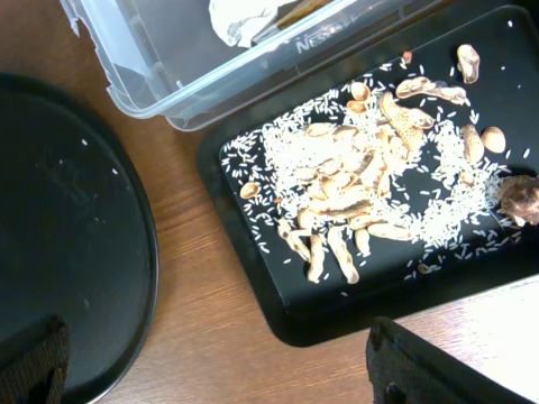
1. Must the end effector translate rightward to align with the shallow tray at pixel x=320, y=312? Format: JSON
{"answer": true}
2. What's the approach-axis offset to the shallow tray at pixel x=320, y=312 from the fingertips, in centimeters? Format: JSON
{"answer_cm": 17.4}
